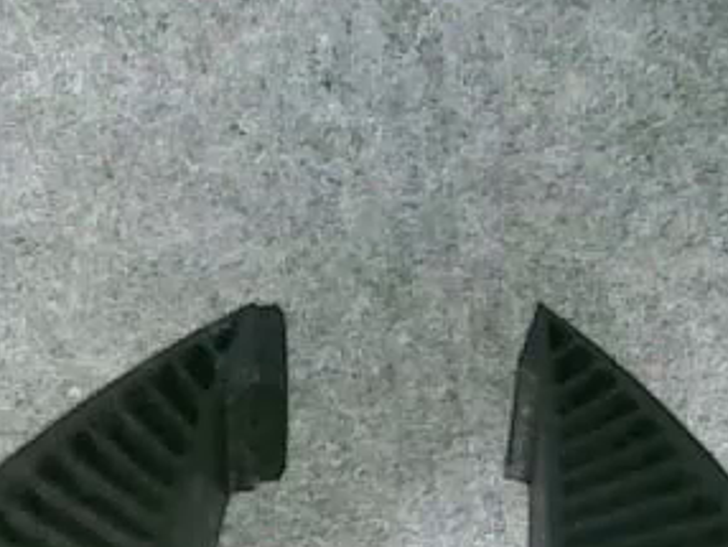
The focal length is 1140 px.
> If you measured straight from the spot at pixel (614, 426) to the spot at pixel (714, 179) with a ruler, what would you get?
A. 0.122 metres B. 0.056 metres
A
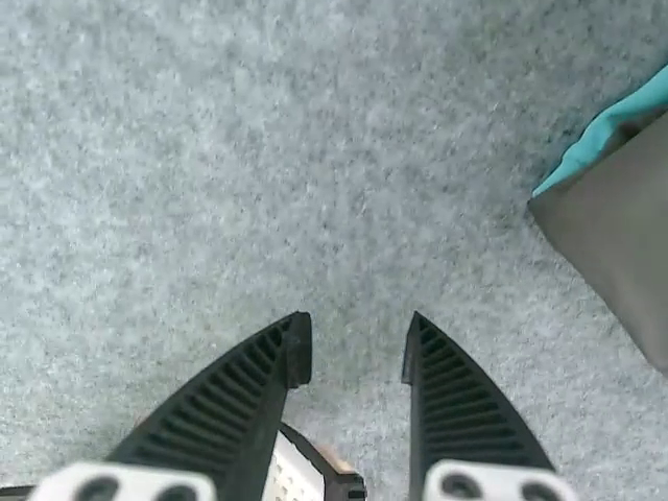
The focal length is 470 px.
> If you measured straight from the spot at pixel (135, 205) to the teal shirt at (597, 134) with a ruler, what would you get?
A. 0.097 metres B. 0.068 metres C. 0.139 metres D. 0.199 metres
D
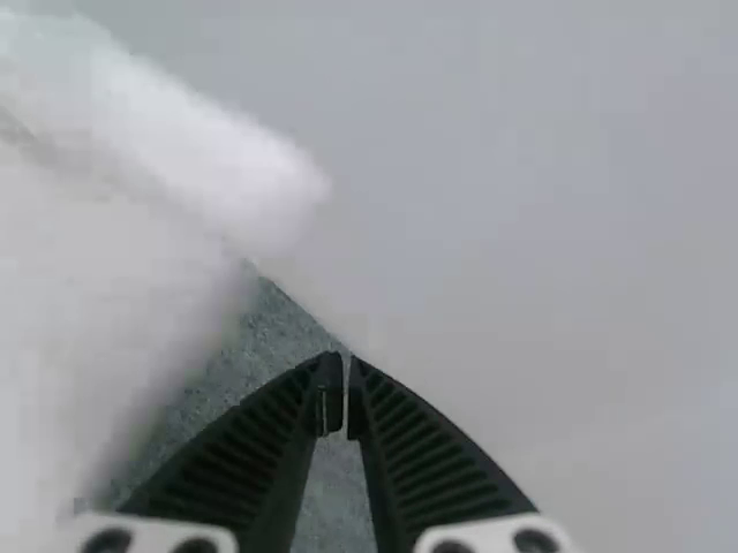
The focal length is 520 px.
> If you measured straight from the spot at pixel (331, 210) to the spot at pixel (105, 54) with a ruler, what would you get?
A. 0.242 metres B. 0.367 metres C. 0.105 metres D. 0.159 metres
D
